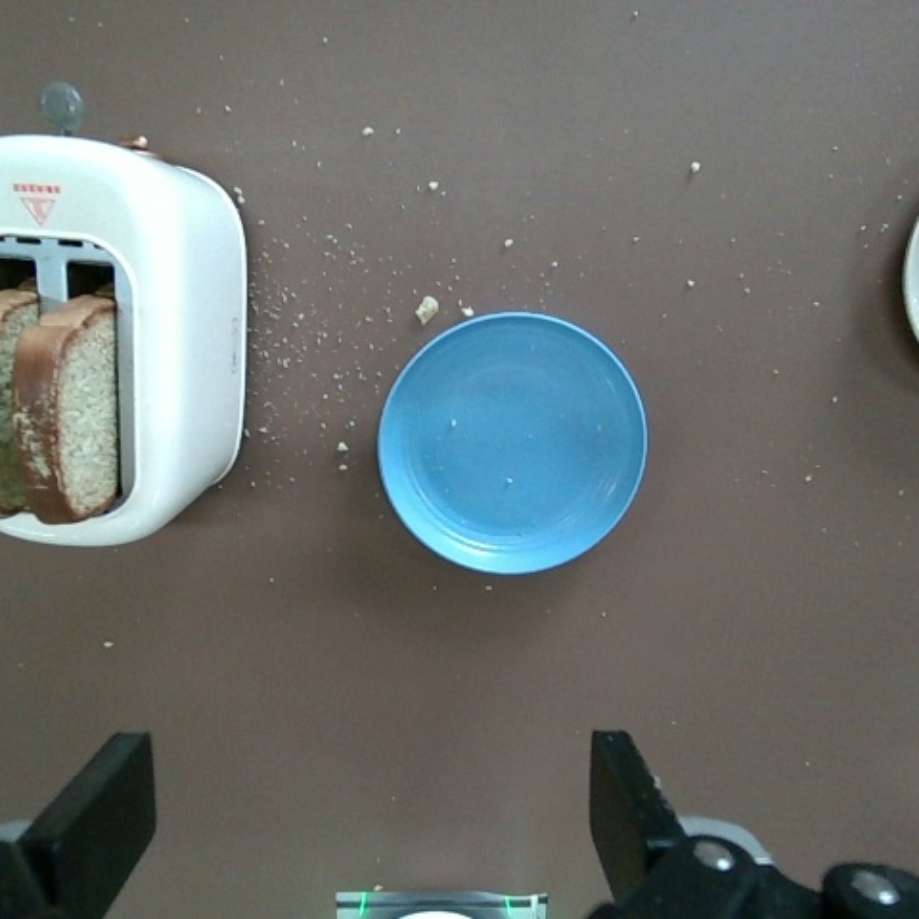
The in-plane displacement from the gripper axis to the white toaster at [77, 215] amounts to 16.6 cm left and 17.2 cm up.
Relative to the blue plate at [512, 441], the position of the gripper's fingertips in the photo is lower.
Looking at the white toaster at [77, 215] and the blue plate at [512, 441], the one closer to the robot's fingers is the white toaster.
